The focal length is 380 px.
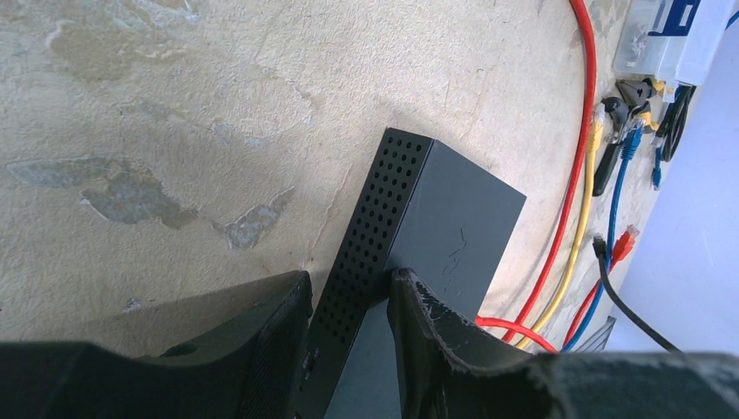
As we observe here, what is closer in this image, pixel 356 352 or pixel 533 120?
pixel 356 352

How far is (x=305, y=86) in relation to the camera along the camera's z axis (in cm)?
12.2

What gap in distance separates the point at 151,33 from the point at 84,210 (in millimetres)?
46

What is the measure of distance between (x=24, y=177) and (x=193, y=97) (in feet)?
0.135

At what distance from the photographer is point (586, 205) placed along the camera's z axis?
1.209 feet

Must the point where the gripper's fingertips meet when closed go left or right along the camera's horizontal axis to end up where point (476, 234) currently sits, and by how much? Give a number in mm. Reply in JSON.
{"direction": "right", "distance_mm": 57}

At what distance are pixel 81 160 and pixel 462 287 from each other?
16.4 cm

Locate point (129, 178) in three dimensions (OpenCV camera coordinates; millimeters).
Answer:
(-63, -9, 96)

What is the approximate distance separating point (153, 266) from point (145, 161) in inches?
1.21

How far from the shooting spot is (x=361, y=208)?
152 mm

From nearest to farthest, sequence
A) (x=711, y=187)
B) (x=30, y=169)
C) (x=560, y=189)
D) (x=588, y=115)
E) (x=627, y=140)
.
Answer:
(x=30, y=169), (x=588, y=115), (x=560, y=189), (x=627, y=140), (x=711, y=187)

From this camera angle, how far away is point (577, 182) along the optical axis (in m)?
0.339

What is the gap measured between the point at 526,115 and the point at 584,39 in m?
0.076

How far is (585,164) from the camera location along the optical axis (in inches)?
13.38

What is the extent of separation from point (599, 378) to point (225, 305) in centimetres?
11.9

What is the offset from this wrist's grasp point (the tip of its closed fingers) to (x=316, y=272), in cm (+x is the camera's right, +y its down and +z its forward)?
(-1.6, 0.0, 0.4)

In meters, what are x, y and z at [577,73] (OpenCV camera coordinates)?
(0.143, -0.098, 0.262)

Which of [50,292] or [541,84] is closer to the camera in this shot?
[50,292]

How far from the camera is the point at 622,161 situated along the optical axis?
40.6 cm

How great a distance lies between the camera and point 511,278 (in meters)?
0.305

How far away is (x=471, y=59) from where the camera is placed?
0.175 meters

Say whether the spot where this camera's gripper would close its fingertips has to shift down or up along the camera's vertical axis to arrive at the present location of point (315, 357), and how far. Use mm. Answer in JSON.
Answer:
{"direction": "down", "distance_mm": 35}

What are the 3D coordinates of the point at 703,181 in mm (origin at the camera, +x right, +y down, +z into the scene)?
(574, -55, 647)

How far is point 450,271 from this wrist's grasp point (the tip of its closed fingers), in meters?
0.053

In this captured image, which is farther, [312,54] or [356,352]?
[356,352]

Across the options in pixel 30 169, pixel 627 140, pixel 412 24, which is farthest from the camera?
pixel 627 140

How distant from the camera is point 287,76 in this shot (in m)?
0.116
